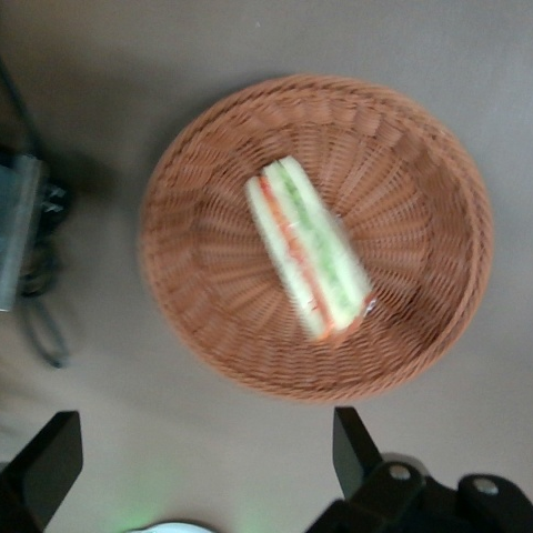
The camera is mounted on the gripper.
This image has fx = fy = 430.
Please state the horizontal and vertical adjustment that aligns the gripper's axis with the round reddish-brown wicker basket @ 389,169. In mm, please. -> Right: 116 millimetres, then up: 104 millimetres.
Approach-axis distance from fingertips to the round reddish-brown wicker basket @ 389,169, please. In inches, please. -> 8.5 inches.
